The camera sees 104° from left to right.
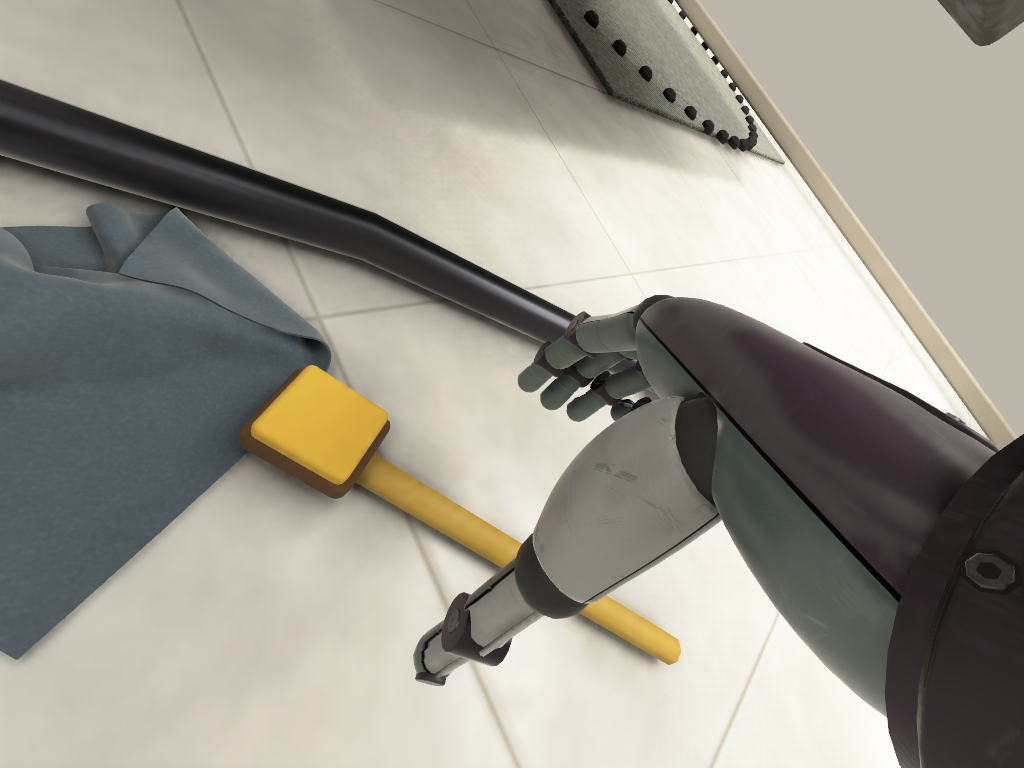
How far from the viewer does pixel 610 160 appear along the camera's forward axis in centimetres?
65.1

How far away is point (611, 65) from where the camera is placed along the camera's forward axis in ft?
2.693

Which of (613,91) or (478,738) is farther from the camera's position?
(613,91)

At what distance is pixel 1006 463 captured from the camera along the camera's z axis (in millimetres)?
44

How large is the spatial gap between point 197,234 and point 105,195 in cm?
5.5

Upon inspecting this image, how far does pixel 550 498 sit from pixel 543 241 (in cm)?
39.6

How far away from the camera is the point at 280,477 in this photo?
0.706 ft

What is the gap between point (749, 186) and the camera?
1.124 m

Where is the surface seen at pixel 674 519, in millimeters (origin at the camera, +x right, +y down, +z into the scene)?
(32, 27, 79)

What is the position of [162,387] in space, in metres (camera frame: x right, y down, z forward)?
(-0.178, 0.002, 0.203)

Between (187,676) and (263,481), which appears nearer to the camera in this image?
(187,676)

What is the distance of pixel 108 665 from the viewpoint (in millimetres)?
157

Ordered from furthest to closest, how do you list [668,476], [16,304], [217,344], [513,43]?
[513,43] → [217,344] → [16,304] → [668,476]

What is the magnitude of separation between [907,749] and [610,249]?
53.4 cm

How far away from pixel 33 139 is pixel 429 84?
0.369 meters

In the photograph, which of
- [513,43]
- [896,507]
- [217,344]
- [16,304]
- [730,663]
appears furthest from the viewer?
[513,43]

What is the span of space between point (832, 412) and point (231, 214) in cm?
30.6

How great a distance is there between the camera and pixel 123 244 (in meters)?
0.207

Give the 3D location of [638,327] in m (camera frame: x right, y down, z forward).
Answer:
(0.038, -0.017, 0.118)

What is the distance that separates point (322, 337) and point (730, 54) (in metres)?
2.113

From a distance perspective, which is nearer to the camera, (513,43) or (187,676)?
(187,676)

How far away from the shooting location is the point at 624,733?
0.260m

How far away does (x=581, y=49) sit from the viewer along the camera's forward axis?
0.781 meters
